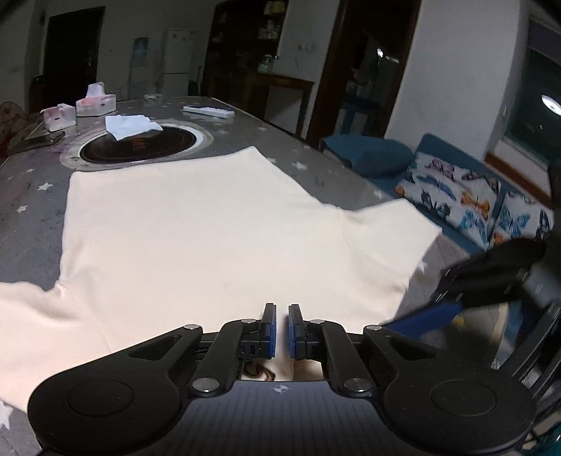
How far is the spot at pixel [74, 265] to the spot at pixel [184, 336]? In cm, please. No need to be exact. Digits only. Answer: 15
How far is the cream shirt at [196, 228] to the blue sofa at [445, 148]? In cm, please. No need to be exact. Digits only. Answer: 171
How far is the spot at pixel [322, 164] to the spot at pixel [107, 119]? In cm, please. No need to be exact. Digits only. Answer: 52
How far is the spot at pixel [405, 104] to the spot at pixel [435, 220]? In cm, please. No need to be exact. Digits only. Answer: 105
